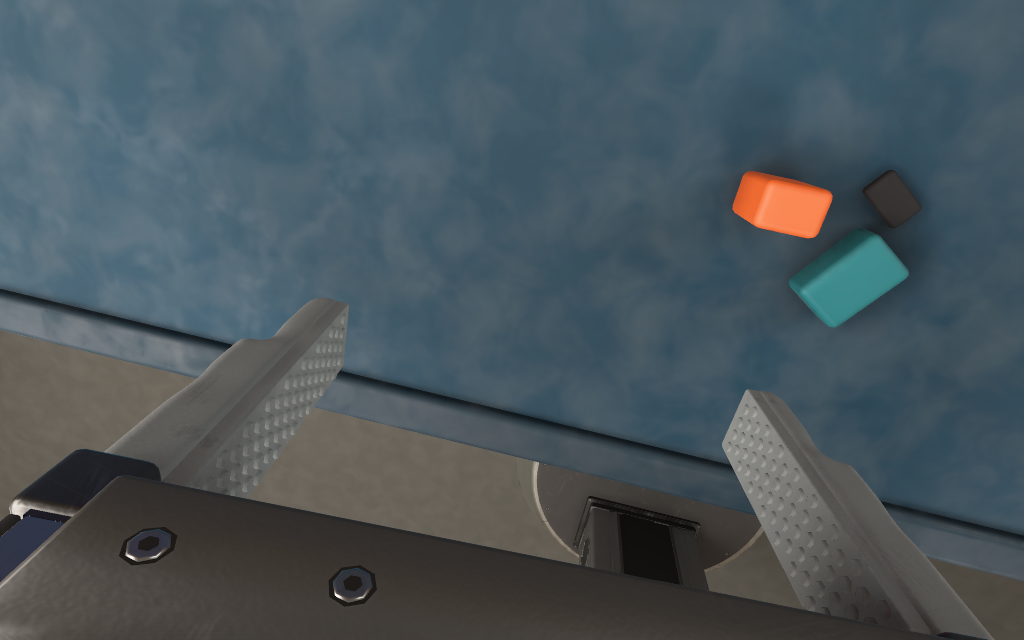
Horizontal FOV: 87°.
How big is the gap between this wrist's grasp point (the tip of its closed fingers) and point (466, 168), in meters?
0.281

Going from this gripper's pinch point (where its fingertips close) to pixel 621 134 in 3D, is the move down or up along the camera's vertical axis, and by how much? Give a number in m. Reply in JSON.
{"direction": "up", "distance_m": 0.145}

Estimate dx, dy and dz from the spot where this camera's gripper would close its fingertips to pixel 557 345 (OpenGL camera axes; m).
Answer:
(0.029, -0.005, -0.288)

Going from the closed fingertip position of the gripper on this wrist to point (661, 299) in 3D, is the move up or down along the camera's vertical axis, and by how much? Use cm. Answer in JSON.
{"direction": "up", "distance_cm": 3.2}

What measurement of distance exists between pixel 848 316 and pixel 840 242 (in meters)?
0.052

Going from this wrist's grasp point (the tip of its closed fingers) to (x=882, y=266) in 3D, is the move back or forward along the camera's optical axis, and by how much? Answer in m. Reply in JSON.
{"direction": "forward", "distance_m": 0.205}

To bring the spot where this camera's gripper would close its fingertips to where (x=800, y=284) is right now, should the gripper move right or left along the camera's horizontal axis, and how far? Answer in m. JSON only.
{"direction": "right", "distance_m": 0.193}

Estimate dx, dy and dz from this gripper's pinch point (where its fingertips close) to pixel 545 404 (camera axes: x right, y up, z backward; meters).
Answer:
(0.020, -0.056, -0.309)

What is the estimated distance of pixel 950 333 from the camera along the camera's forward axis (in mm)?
396

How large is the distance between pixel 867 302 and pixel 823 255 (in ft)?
0.139

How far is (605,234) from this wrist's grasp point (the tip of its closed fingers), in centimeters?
27.0

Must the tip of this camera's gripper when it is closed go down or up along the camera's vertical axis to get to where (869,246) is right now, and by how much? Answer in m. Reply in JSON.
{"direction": "up", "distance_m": 0.064}

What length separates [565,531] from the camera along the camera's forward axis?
44.75 inches

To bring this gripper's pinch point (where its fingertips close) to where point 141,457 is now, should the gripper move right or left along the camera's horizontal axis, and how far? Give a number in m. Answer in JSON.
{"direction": "left", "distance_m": 0.064}

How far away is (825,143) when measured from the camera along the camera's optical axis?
362mm

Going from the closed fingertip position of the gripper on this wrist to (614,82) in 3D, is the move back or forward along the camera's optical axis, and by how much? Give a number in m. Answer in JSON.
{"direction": "forward", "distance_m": 0.214}

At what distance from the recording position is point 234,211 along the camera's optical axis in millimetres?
434

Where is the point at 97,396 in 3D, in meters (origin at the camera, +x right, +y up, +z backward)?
(-1.152, -0.213, -1.498)

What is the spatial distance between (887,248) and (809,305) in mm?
58

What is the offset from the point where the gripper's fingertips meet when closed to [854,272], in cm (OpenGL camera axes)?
(22.1, 4.8, -20.9)
